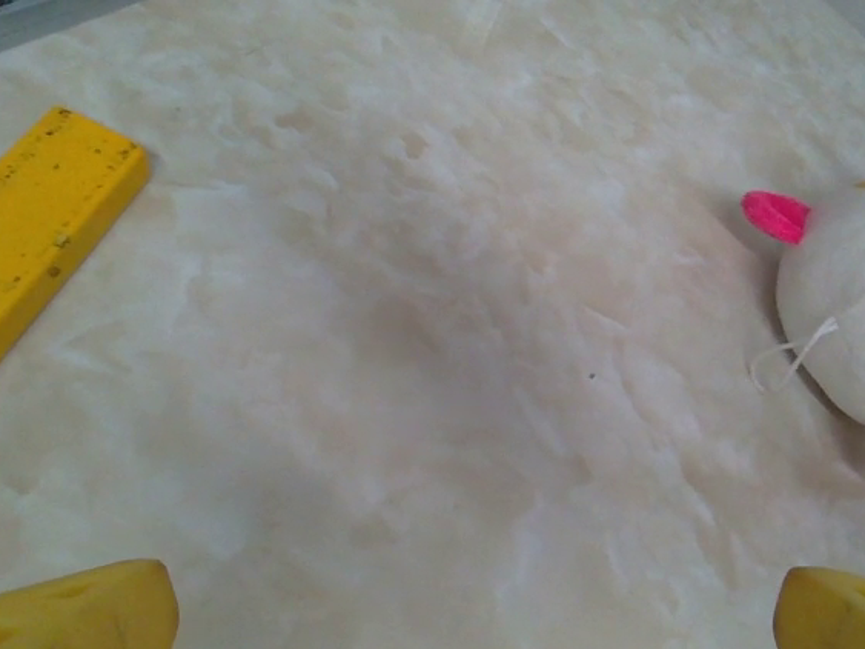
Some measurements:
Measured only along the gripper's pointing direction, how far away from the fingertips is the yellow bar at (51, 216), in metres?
0.107 m
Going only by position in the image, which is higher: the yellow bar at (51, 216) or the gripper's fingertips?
the yellow bar at (51, 216)
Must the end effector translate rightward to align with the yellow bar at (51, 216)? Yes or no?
no
